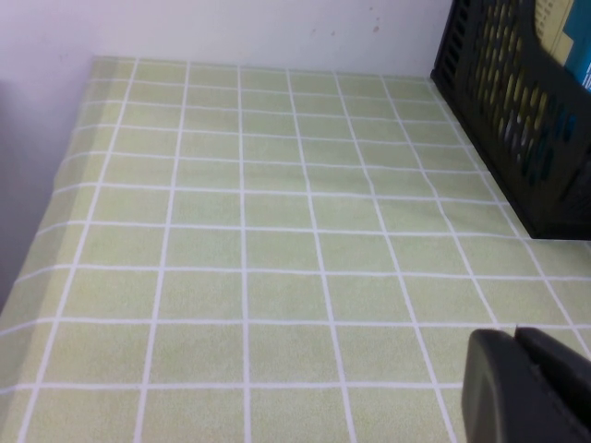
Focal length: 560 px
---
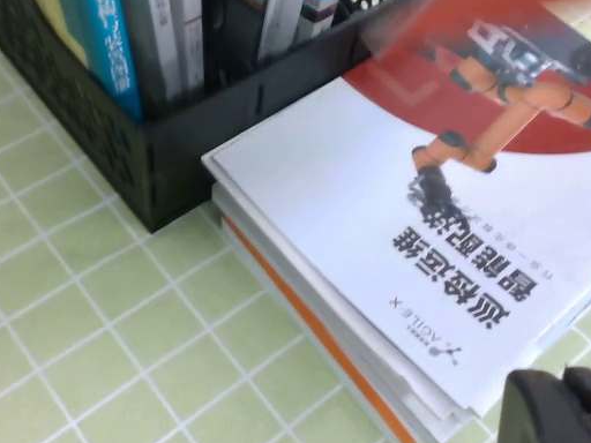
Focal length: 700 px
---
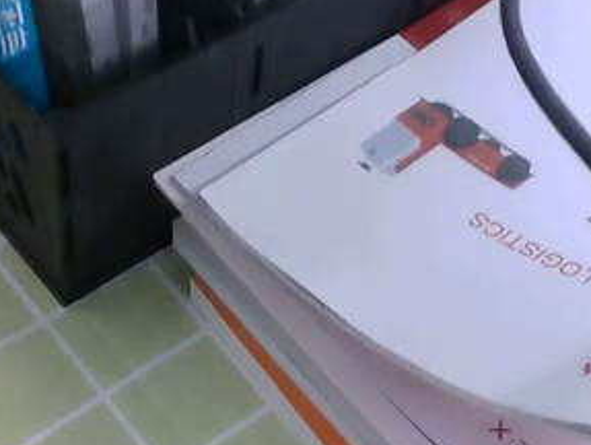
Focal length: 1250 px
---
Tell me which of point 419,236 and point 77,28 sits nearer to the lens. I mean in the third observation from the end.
Pretty sure it's point 419,236.
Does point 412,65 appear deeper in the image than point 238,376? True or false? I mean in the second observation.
true
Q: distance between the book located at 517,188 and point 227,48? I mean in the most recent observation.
Around 117 mm, point to point.
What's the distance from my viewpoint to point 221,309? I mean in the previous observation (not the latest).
Roughly 465 mm from the viewpoint.
